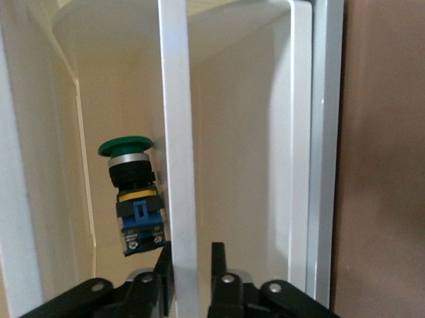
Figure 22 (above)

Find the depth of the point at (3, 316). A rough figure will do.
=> 223 mm
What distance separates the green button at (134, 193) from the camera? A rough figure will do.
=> 176 mm
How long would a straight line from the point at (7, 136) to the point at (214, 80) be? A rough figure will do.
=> 182 mm
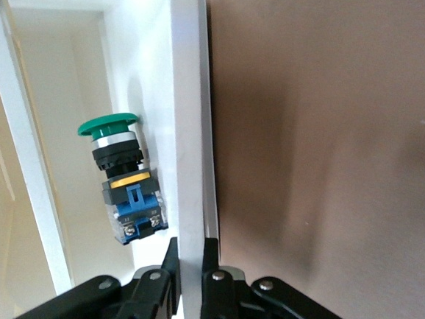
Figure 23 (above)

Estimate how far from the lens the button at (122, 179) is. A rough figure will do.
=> 188 mm
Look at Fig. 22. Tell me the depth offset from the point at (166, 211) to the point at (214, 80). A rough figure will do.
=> 67 mm
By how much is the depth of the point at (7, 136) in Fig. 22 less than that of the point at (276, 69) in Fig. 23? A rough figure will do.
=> 98 mm
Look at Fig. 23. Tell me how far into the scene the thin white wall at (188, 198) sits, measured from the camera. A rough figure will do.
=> 120 mm
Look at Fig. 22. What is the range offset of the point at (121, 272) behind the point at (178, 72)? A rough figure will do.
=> 226 mm
